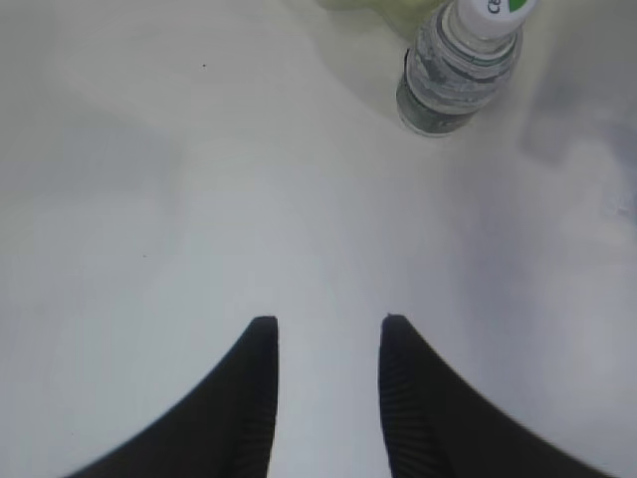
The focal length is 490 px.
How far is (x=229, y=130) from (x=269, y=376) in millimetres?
321

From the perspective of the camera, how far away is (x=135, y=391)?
401 mm

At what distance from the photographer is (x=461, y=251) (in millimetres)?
382

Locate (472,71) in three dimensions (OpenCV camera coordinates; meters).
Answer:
(0.080, -0.079, 0.256)

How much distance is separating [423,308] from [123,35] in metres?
0.330

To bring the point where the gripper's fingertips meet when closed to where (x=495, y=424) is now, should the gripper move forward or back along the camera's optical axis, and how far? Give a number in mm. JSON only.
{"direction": "back", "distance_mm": 46}

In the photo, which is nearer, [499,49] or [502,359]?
[499,49]

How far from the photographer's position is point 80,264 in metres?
0.408

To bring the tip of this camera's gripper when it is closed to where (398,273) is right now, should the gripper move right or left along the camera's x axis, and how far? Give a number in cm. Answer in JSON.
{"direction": "right", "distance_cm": 6.0}

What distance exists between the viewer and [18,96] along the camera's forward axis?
0.415m

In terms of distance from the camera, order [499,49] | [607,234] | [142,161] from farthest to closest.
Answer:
1. [142,161]
2. [607,234]
3. [499,49]

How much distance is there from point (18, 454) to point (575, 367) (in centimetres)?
45.2

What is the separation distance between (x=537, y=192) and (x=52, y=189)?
15.42 inches

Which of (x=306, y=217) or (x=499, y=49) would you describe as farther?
(x=306, y=217)

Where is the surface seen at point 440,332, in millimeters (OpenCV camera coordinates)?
(95, 85, 382)

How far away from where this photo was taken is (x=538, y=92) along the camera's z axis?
1.248 feet

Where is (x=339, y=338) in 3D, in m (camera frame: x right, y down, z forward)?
(0.017, 0.091, 0.388)

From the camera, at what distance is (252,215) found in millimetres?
396

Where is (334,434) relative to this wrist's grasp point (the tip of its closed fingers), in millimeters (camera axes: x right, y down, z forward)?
(10, 131, 266)

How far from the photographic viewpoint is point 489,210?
38.1 centimetres

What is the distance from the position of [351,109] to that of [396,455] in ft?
1.059

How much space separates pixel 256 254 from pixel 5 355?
22.7 centimetres

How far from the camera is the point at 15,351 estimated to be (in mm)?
410

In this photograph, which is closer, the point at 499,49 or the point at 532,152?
the point at 499,49

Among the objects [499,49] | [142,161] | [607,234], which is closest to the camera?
[499,49]

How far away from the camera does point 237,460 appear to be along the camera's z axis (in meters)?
0.071

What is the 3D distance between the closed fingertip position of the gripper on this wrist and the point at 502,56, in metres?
0.197
